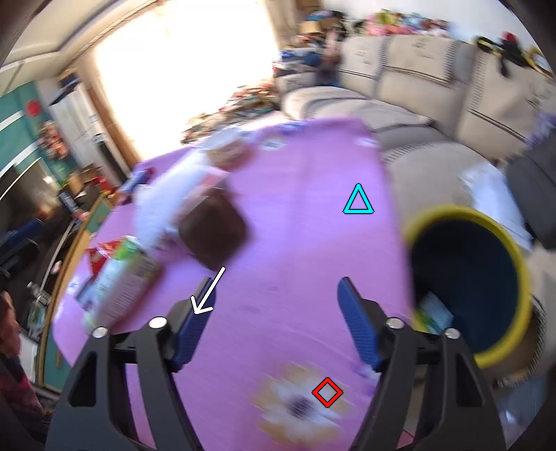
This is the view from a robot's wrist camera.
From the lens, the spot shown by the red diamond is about 12.0 centimetres away.
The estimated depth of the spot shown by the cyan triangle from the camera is 24.4 centimetres.
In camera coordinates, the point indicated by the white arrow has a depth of 8.6 centimetres.
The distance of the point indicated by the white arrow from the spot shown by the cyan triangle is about 22.1 centimetres.
